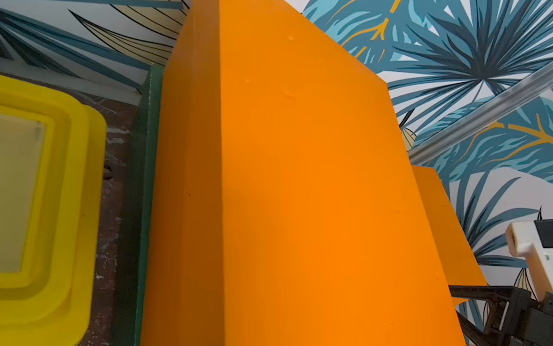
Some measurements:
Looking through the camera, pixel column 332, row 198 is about 24.7cm away.
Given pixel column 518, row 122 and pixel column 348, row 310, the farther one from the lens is pixel column 518, row 122.
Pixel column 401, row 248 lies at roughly 27.8cm from the camera.
